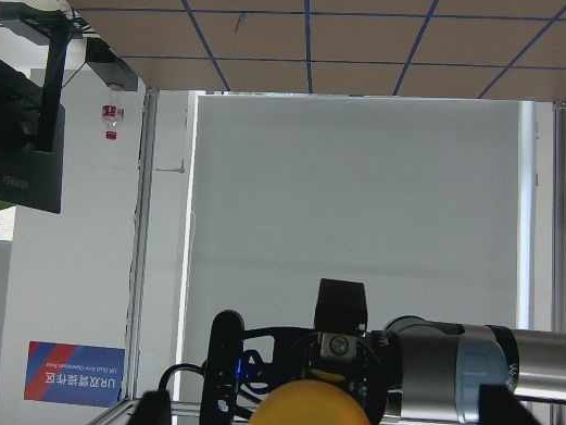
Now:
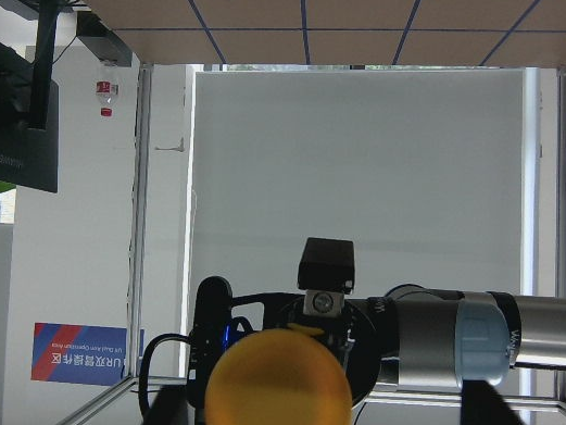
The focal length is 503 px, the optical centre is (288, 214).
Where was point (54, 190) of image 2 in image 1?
[57, 211]
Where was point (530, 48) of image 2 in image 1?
[527, 83]
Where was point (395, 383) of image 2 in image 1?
[398, 415]
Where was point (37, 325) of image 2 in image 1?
[32, 343]
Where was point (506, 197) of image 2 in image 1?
[503, 225]
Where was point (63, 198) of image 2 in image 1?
[63, 216]
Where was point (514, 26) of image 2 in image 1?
[511, 62]
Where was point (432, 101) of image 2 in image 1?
[431, 129]
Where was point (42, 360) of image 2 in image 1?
[36, 379]
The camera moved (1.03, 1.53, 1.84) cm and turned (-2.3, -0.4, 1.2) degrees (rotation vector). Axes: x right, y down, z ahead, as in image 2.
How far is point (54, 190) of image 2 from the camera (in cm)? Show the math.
Same point in image 1: (57, 211)
Lens distortion: small
Without the rotation = (57, 211) rotated by (2.3, 0.4, -1.2) degrees = (61, 196)
Shift in x = 61 − 54 = 7 px, too small to triangulate
Estimated depth ≈ 138.3 cm
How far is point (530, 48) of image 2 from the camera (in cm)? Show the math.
Same point in image 1: (527, 83)
Lens distortion: small
Without the rotation = (527, 83) rotated by (2.3, 0.4, -1.2) degrees = (531, 56)
Shift in y = 56 − 48 = 8 px, too small to triangulate
Estimated depth ≈ 126.7 cm
